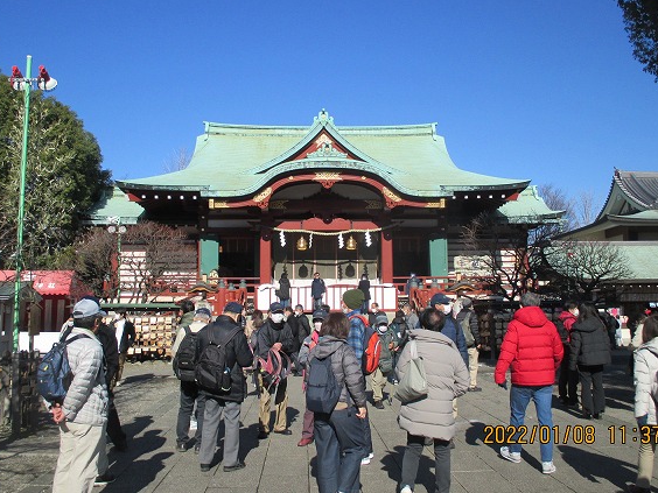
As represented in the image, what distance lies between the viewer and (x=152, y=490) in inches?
223

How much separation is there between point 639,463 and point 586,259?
14.8m

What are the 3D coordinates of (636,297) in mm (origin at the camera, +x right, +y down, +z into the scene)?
(11732, 1958, 22732)

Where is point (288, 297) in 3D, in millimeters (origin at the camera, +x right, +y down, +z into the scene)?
(-1243, 1588, 18581)

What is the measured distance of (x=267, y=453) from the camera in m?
7.01

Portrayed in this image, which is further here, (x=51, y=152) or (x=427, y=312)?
(x=51, y=152)

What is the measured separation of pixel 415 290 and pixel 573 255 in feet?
17.5

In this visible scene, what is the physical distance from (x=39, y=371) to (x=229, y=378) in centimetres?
198

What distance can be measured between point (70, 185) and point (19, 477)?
715 inches

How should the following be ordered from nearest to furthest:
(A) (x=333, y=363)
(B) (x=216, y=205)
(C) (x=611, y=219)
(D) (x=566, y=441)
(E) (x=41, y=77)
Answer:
(A) (x=333, y=363) → (D) (x=566, y=441) → (E) (x=41, y=77) → (B) (x=216, y=205) → (C) (x=611, y=219)

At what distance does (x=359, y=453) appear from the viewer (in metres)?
5.05

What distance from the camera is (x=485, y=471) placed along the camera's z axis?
615cm

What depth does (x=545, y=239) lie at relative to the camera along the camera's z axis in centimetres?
1808

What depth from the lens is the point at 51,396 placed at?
14.8 ft

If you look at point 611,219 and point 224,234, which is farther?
point 611,219

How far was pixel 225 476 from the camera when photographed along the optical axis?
20.1 feet

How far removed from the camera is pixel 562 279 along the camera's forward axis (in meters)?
17.9

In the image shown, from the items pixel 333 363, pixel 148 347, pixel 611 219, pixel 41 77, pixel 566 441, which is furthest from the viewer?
pixel 611 219

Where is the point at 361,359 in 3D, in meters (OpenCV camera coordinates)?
(0.41, 1.43, 7.56)

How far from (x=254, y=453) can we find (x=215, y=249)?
15.2 meters

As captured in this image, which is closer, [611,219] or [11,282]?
[11,282]

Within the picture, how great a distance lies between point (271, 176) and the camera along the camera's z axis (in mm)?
19747

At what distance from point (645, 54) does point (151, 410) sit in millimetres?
10690
